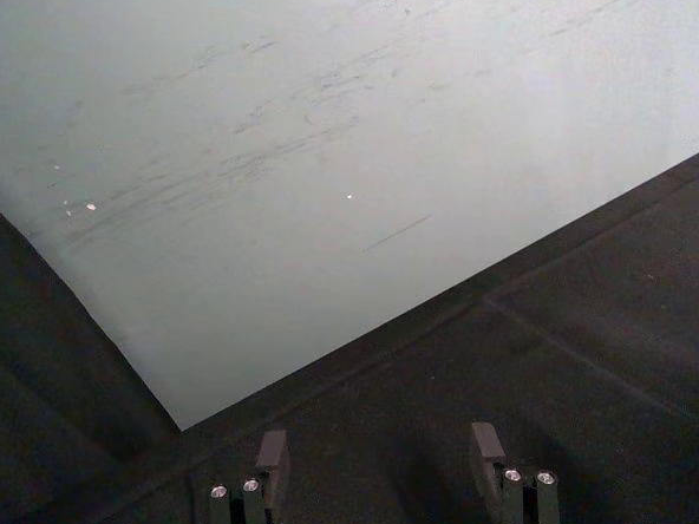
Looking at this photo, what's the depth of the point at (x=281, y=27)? 24.0 in.
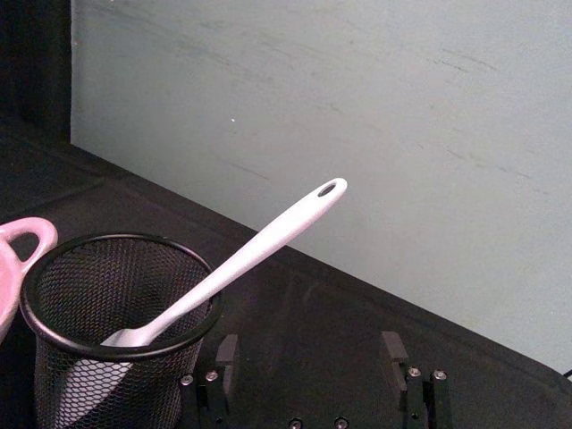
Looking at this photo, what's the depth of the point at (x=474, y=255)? 26.8 in.
